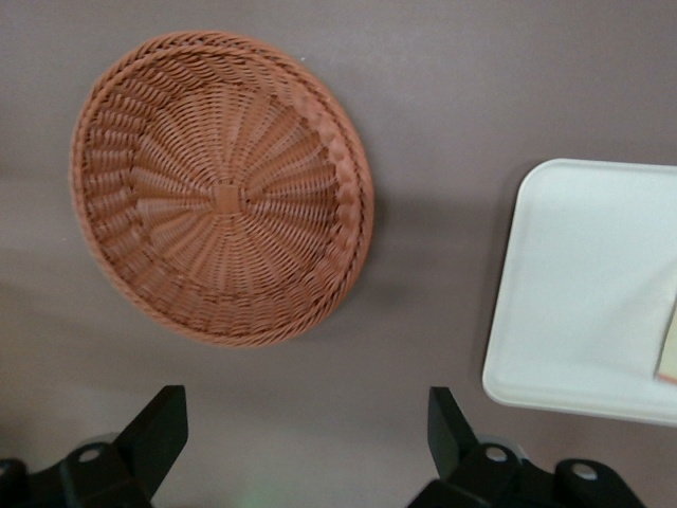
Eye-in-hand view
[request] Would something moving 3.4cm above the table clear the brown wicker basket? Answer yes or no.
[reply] No.
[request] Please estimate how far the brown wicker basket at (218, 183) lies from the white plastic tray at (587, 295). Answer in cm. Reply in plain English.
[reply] The brown wicker basket at (218, 183) and the white plastic tray at (587, 295) sit about 39.0cm from each other.
